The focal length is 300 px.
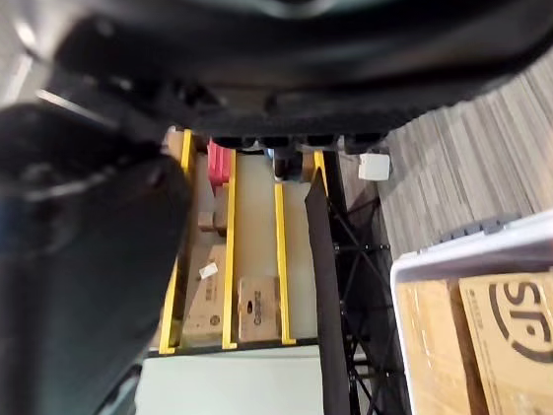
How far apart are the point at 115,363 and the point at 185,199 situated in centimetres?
4.2

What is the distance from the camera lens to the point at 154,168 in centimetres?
6.0

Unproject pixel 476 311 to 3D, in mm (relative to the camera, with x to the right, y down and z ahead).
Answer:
(233, 121, 357)

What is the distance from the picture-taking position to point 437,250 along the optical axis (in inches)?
17.04

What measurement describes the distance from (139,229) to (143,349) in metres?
0.038

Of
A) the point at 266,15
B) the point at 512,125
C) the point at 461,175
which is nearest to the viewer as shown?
the point at 266,15

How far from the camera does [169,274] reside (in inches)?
3.04

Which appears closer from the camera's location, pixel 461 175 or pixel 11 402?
pixel 11 402

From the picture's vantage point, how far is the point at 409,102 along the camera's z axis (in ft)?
0.191

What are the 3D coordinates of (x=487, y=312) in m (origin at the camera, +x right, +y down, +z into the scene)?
(0.235, 0.118, 0.341)

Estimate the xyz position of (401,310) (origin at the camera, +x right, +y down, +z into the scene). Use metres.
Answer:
(0.218, 0.180, 0.532)

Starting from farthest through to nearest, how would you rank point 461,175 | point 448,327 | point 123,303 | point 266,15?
1. point 461,175
2. point 448,327
3. point 123,303
4. point 266,15

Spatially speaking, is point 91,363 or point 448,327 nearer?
point 91,363

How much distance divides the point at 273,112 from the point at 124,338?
0.202 feet

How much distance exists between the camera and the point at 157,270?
2.79 inches

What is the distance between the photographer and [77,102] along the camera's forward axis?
0.168 ft

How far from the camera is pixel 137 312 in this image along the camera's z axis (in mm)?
70

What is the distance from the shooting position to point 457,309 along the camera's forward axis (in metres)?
0.396

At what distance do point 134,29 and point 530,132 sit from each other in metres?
1.179

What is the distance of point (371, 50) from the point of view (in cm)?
4.8

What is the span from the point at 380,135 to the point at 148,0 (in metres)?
0.069

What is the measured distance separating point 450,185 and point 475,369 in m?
1.058
